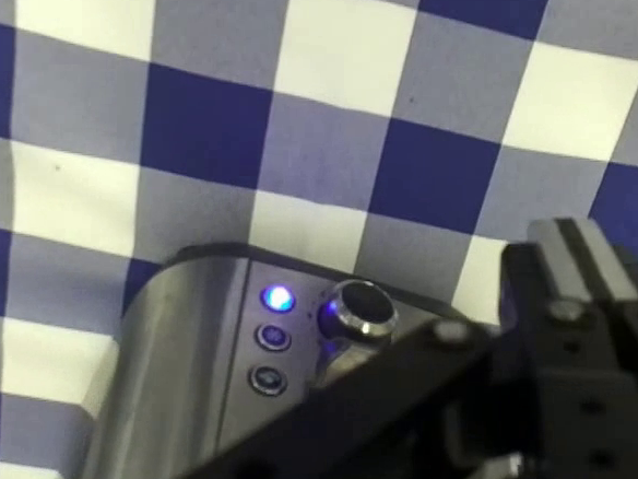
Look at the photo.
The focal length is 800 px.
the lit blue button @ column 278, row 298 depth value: 29 centimetres
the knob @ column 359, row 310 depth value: 28 centimetres
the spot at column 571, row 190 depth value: 32 centimetres
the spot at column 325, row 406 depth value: 10 centimetres
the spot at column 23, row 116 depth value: 31 centimetres
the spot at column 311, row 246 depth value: 33 centimetres
